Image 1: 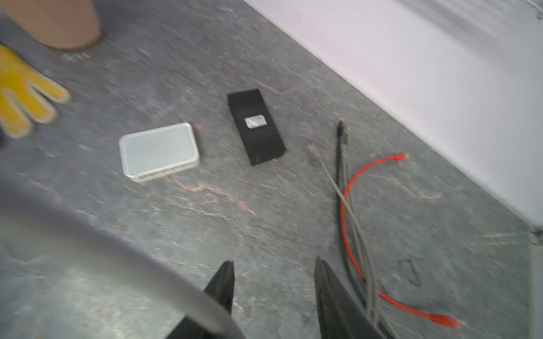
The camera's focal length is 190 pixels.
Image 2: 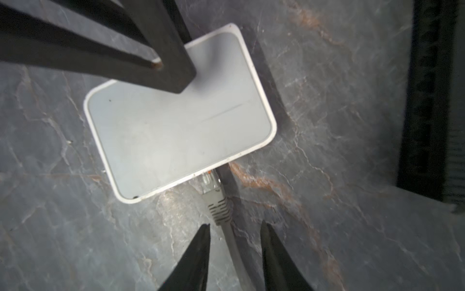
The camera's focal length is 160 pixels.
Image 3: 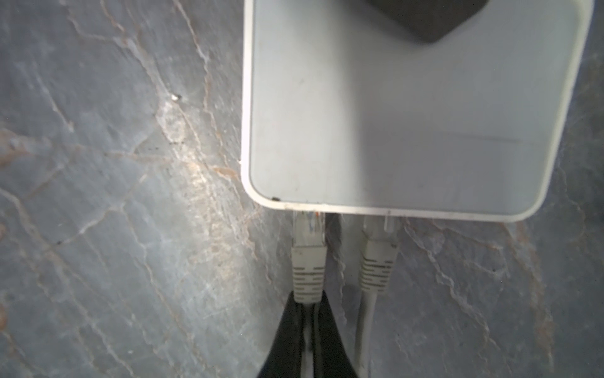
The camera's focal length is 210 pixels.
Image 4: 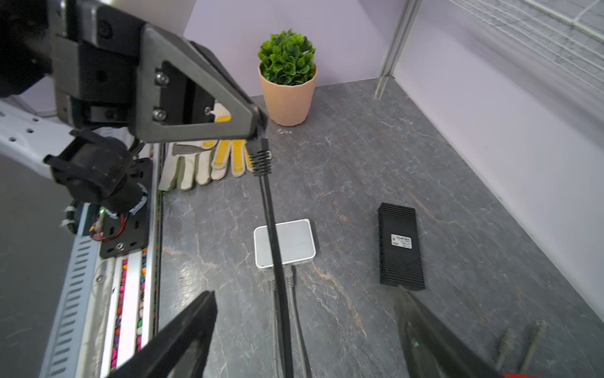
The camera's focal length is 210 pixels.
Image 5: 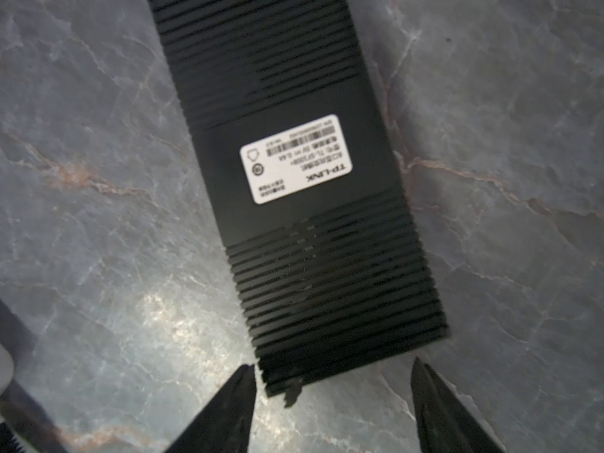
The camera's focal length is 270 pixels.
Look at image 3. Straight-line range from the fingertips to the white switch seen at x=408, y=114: eight centimetres.
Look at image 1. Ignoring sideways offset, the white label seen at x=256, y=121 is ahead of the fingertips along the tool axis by twenty-nine centimetres.
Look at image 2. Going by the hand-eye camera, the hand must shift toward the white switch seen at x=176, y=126 up.
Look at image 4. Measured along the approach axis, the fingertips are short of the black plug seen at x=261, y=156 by seven centimetres.
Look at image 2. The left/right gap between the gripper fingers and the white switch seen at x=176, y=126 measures three centimetres to the left.
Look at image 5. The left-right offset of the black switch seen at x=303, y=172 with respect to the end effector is one centimetre to the left.
